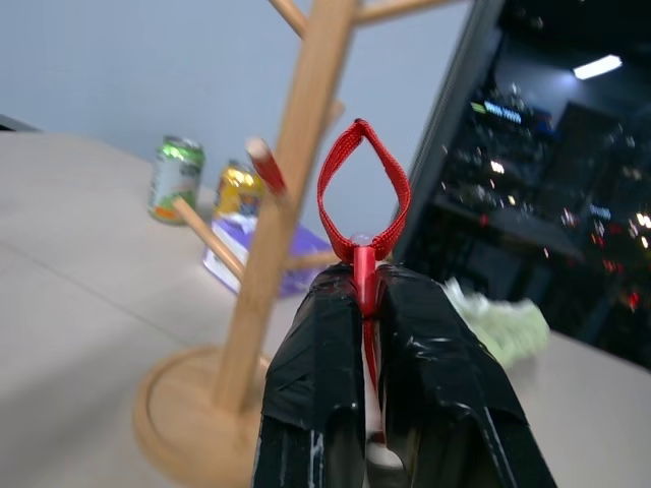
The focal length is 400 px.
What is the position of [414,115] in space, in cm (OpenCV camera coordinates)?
(17.2, -23.2, 71.8)

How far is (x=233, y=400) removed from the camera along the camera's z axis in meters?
0.255

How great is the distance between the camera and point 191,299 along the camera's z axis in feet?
1.273

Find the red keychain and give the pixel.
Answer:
[362,193]

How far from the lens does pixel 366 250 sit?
0.095 m

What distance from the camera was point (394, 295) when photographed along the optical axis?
2.99 inches

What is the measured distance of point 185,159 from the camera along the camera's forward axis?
514mm

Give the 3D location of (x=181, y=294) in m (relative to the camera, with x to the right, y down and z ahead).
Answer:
(-0.134, 0.049, 0.390)

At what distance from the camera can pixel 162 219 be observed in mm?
525

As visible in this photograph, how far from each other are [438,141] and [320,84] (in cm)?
57.0

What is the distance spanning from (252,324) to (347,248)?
0.526ft

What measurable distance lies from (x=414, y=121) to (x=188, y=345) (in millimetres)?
571

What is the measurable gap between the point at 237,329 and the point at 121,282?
0.633 ft

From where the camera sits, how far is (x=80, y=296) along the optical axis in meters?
0.345

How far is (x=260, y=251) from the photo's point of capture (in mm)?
233

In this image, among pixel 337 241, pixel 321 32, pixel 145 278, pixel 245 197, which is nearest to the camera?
pixel 337 241

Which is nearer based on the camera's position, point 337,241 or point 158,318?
point 337,241

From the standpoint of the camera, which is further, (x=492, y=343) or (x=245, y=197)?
(x=245, y=197)
